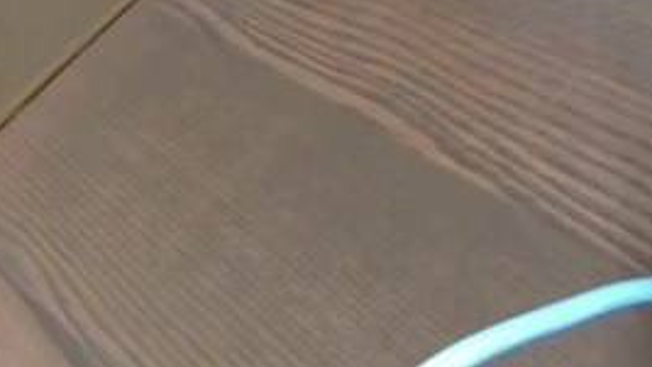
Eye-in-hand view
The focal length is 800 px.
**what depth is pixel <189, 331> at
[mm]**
Around 376 mm.

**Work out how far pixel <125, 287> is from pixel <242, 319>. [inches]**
Around 2.8 in.

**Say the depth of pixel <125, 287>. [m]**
Around 0.401 m.

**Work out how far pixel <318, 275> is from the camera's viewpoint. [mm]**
Around 373 mm.

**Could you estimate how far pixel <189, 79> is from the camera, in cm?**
Around 47.2 cm.

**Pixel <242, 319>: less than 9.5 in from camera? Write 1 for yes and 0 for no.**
0

